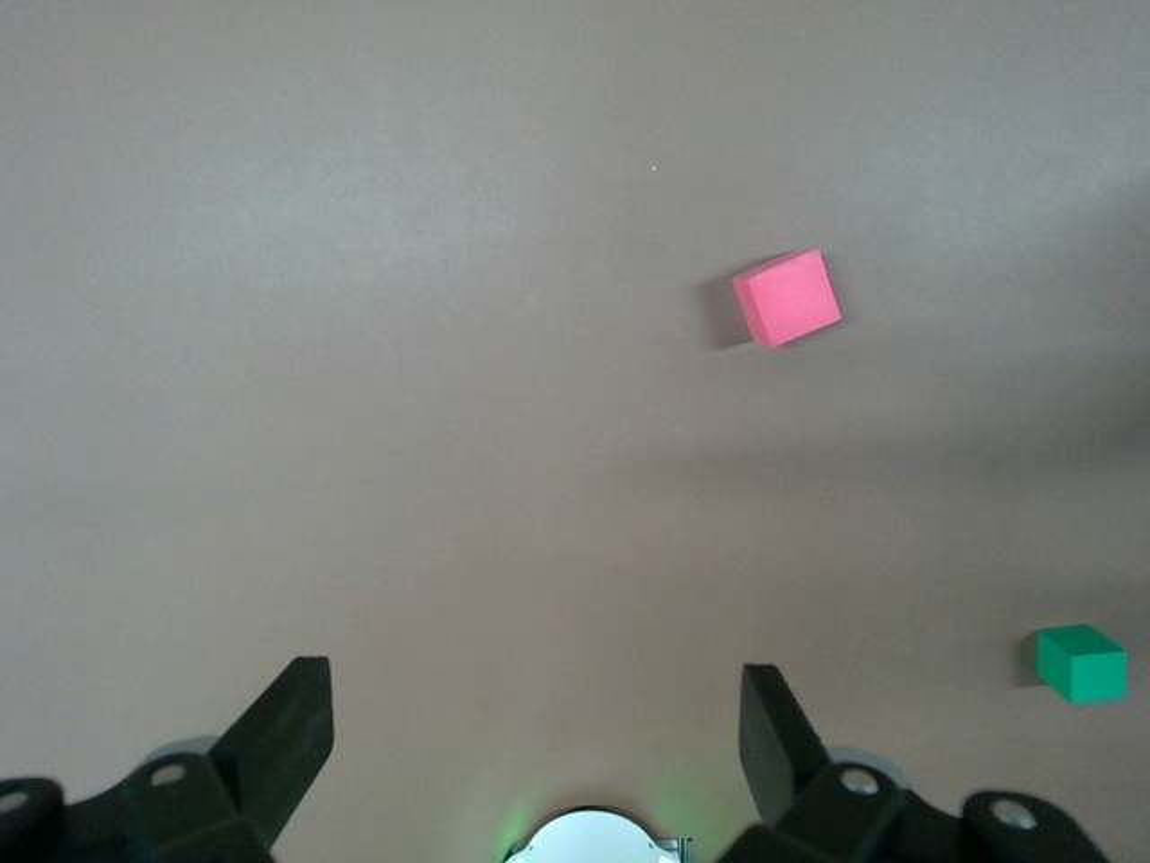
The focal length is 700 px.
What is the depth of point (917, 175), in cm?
58.2
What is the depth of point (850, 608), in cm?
67.4
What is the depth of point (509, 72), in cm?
56.7
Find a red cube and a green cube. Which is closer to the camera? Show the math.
Red cube: at (786, 297), depth ~ 54.9 cm
Green cube: at (1079, 664), depth ~ 63.0 cm
Comparison: 54.9 < 63.0
Answer: red cube
